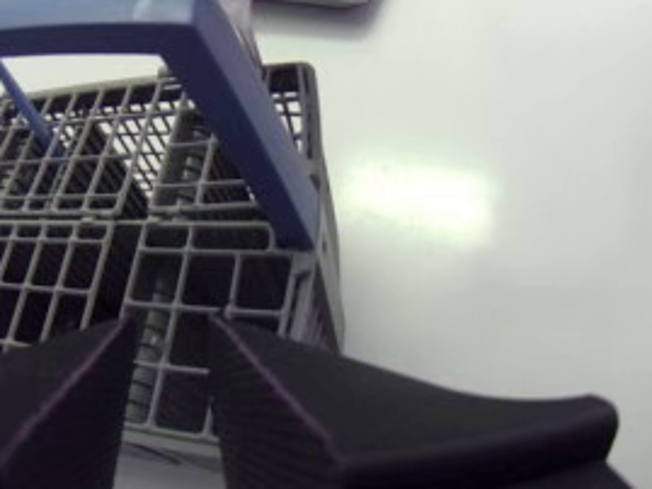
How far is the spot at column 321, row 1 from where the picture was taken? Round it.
about 40 centimeters
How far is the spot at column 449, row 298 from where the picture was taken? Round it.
about 28 centimeters
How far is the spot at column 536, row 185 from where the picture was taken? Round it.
about 31 centimeters
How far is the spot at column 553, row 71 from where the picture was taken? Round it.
about 35 centimeters
